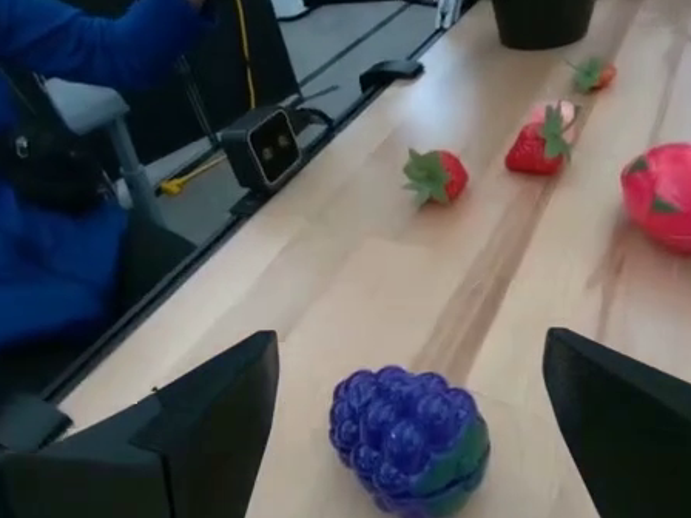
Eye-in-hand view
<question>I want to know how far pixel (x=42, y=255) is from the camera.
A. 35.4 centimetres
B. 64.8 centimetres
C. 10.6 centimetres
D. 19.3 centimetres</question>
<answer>B. 64.8 centimetres</answer>
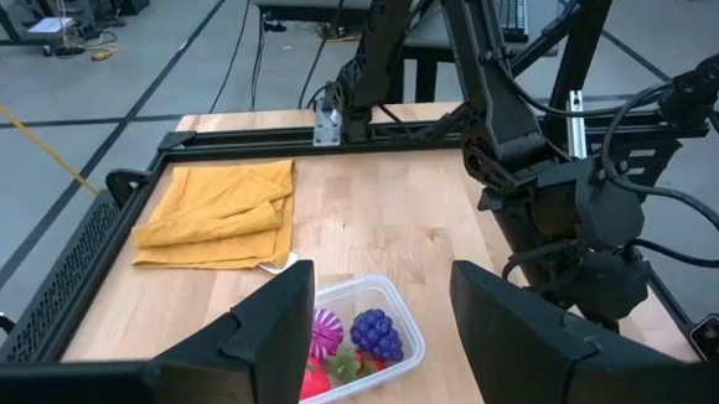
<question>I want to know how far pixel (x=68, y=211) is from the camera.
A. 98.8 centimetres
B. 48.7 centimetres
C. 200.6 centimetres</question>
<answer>C. 200.6 centimetres</answer>
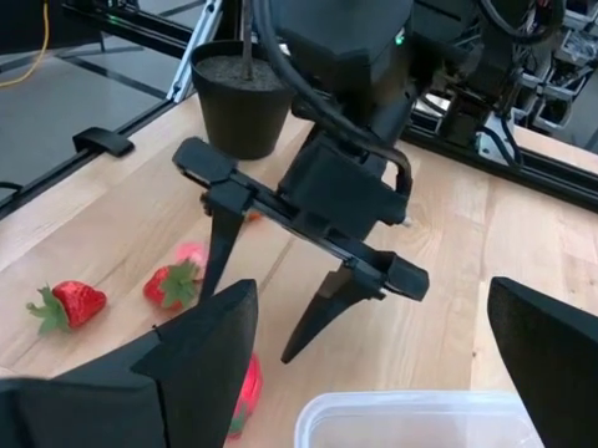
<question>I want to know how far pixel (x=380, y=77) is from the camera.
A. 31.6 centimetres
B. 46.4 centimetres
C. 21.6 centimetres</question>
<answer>C. 21.6 centimetres</answer>
